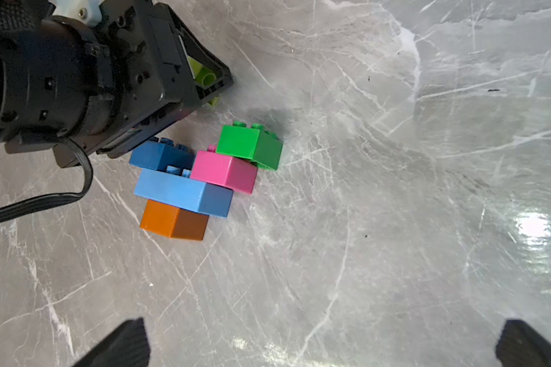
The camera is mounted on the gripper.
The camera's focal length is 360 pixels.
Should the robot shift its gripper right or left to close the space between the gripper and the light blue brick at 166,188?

Left.

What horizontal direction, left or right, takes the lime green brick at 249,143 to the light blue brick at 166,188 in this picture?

Left.

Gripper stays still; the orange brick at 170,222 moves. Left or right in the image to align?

Right.

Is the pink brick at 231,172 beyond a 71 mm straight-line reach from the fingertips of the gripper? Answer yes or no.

Yes.

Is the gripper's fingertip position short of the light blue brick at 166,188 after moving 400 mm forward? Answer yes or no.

No.

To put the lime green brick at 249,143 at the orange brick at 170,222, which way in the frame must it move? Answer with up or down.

Down.

